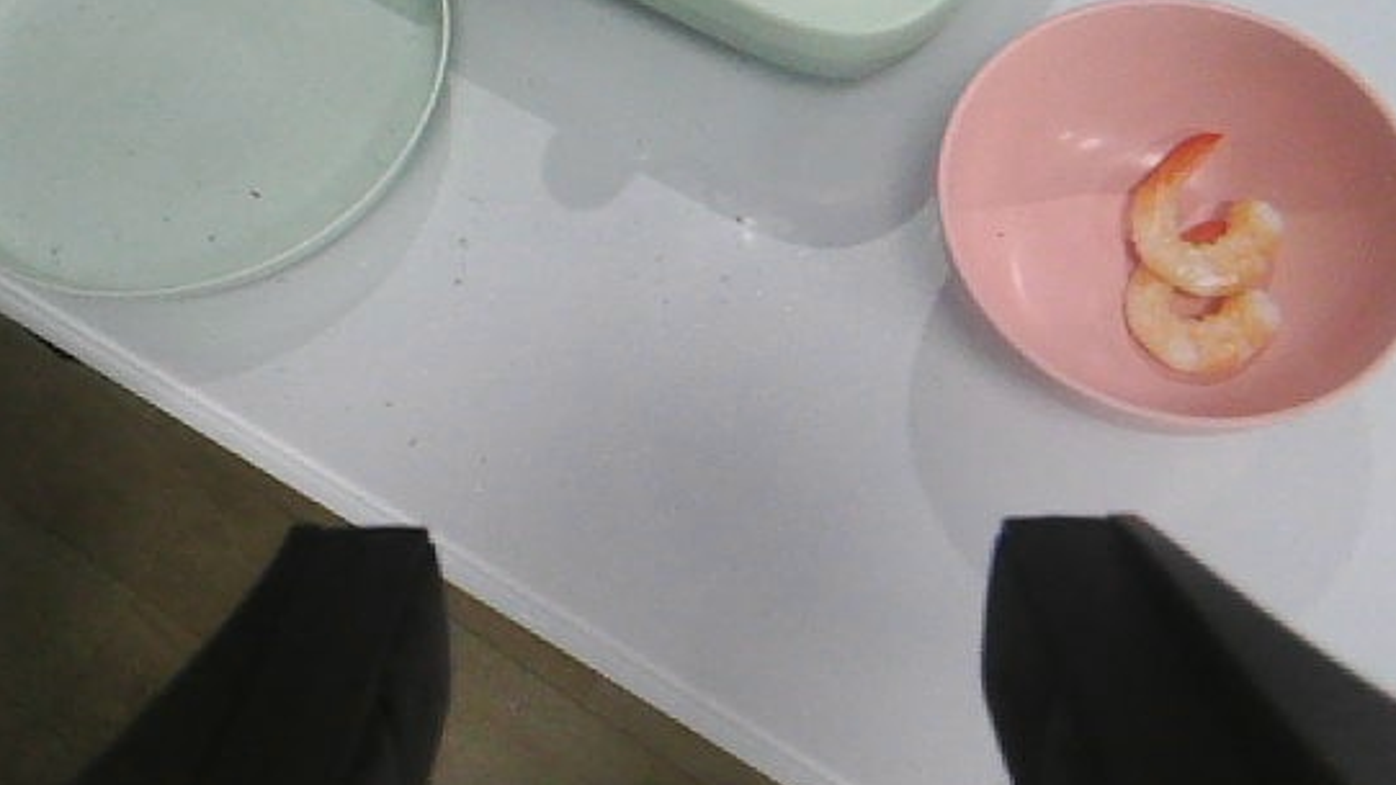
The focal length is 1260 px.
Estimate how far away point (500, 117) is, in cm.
44.1
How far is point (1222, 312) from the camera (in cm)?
38.2
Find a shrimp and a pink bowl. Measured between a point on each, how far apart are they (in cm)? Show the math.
Shrimp: at (1214, 343), depth ≈ 37.8 cm
Pink bowl: at (1083, 104), depth ≈ 39.6 cm
Gap across the image ≈ 8.1 cm
Depth gap = 39.6 - 37.8 = 1.8 cm
Total distance = √(gap across the image² + depth gap²) = √(8.1² + 1.8²) = 8.3 cm
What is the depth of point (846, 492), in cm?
38.4
